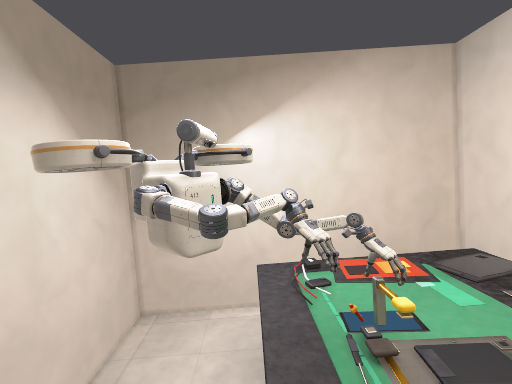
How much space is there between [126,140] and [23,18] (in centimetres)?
134.5

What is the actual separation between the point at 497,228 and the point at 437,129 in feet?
3.547

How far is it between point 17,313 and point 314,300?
1535mm

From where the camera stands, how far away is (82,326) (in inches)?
82.37

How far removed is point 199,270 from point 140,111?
171.5 cm

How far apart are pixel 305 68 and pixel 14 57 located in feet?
7.583

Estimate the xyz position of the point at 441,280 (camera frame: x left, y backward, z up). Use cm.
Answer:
(-104.0, -167.1, -49.6)

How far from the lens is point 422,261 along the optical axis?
6.677 feet

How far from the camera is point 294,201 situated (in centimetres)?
93.8

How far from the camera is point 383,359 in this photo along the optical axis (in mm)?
1042

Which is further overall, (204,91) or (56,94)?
(204,91)

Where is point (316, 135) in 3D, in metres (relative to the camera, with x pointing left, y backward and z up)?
(-0.613, -3.022, 0.573)

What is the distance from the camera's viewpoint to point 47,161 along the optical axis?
0.861 meters

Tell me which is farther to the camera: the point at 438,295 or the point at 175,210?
the point at 438,295

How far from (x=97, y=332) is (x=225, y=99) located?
2303mm

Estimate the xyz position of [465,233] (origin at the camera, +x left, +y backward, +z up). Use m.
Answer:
(-2.138, -3.043, -0.424)

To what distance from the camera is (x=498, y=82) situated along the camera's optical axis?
2.519 meters

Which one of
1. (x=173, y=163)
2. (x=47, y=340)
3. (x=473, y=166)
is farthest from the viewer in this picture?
(x=473, y=166)

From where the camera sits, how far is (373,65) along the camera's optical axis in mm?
2986

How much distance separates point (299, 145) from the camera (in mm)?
3025

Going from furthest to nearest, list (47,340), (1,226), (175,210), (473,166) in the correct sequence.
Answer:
(473,166) > (47,340) > (1,226) > (175,210)

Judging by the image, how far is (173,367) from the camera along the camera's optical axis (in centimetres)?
222.6

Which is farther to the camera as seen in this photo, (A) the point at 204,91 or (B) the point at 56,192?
(A) the point at 204,91
